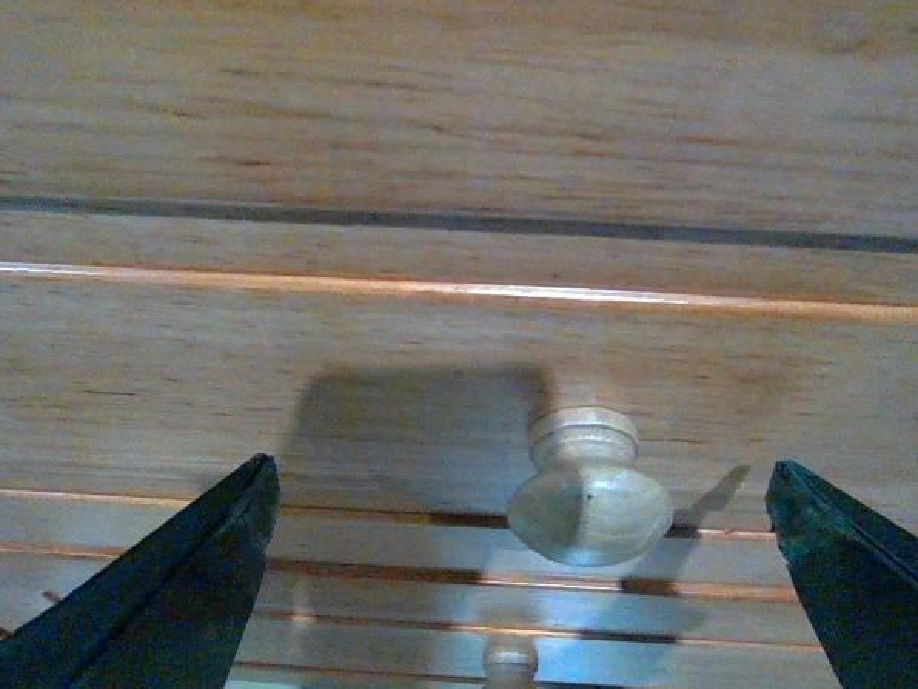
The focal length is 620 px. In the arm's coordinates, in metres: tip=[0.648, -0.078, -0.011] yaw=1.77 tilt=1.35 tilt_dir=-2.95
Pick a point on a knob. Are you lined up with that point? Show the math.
Knob: pixel (590, 506)
Spot straight below the gripper: (519, 481)
Error right in the image ≈ 0.008 m
Error up in the image ≈ -0.011 m
Image right, in the arm's axes = (cos(yaw), sin(yaw)) = (cos(1.77), sin(1.77)) = (-0.198, 0.980)
Image up, in the arm's axes = (-sin(yaw), cos(yaw)) = (-0.980, -0.198)
Move = error right × image right + error up × image up = 0.008 × (-0.198, 0.980) + (-0.011) × (-0.980, -0.198) = (0.009, 0.010) m
Goal = tip + move = (0.648, -0.078) + (0.009, 0.010) = (0.657, -0.068) m
Distance to move = √(0.009² + 0.010²) = 0.013 m
Lined up (within 0.02 m)? 0.013 < 0.02, so yes
